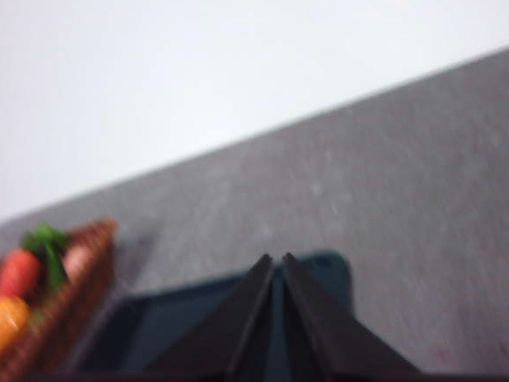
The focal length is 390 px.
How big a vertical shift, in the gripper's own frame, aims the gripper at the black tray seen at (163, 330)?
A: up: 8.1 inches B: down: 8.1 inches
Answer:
B
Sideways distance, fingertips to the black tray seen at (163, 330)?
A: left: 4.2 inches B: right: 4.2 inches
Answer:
A
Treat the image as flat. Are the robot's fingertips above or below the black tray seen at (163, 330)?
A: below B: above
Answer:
B
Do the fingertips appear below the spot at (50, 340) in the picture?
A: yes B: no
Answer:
B
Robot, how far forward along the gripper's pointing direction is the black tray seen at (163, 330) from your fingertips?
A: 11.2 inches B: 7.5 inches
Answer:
B
